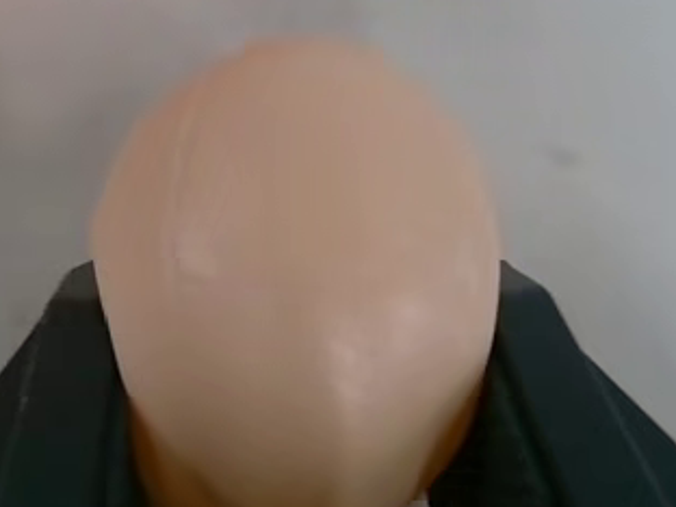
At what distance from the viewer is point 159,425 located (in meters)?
0.07

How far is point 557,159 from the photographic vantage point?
0.12 meters

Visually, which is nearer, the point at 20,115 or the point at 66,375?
the point at 66,375

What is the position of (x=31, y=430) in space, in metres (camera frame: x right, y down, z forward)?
(-0.022, 0.013, 0.061)

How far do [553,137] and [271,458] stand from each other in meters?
0.08

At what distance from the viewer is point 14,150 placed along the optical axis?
109 mm

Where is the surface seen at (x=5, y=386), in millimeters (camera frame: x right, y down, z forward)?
(-26, 10, 64)

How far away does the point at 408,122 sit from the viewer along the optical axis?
0.07 meters

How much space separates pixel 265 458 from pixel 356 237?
0.02 m

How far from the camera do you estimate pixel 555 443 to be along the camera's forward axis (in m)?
0.06

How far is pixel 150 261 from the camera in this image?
2.56 inches

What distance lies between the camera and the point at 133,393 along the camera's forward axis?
6.5 cm

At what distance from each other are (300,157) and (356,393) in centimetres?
1.9

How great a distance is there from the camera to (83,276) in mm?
77

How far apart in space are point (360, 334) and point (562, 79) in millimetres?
83

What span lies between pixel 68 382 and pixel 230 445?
0.044ft

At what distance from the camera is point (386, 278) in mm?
65

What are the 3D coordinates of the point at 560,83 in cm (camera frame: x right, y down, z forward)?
(3.3, -2.6, 13.3)

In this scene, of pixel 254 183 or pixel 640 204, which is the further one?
pixel 640 204

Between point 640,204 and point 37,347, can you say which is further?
point 640,204
